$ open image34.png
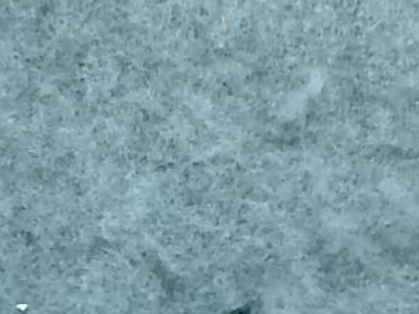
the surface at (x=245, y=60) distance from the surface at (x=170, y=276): 0.052 meters
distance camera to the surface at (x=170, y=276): 0.143 meters
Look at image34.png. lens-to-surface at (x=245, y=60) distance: 0.148 meters
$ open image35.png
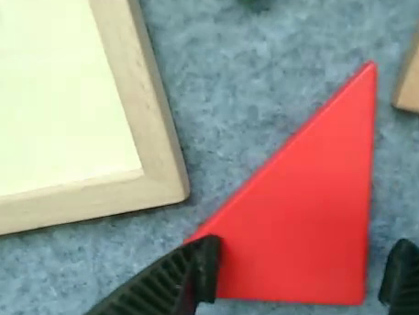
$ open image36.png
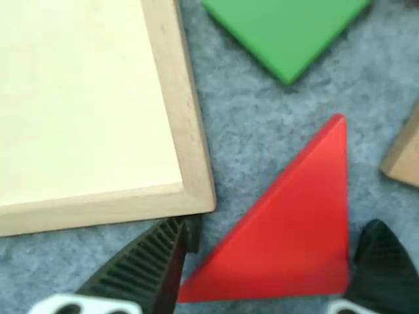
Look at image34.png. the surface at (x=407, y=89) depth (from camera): 0.135 meters
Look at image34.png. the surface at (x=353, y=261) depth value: 0.131 meters
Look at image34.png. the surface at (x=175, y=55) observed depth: 0.153 meters
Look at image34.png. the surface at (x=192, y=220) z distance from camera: 0.144 meters
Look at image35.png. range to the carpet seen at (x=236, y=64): 0.110 meters
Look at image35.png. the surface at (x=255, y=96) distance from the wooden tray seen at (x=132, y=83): 0.032 meters
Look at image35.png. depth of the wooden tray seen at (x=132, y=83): 0.107 meters
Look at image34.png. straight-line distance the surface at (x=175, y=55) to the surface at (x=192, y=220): 0.039 meters
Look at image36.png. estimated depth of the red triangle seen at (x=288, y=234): 0.106 meters
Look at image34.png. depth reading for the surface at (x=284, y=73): 0.144 meters
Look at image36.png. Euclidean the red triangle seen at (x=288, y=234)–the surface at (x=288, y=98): 0.048 meters
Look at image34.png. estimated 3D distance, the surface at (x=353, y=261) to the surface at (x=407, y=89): 0.039 meters
